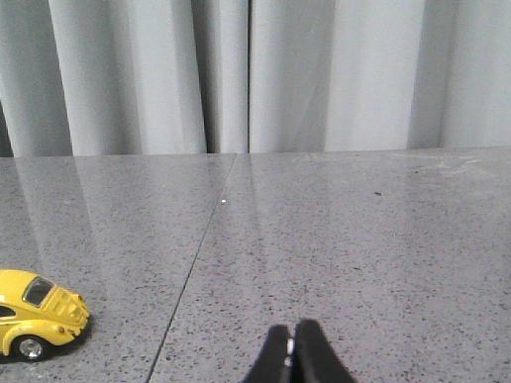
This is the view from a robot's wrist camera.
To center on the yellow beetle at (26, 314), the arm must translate left.
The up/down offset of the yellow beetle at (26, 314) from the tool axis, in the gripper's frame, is 0.065 m down.
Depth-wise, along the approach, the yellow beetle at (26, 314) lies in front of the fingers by 0.130 m.
